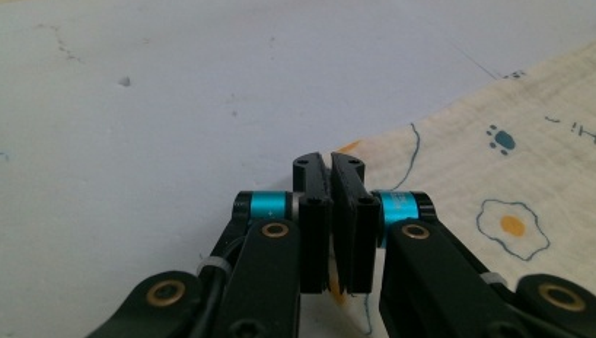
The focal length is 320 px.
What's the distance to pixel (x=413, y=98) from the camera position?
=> 178 millimeters.
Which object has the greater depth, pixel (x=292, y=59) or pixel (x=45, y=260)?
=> Pixel (x=292, y=59).
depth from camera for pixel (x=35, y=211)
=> 121 millimeters.
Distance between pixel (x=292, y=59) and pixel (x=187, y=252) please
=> 123 millimeters.
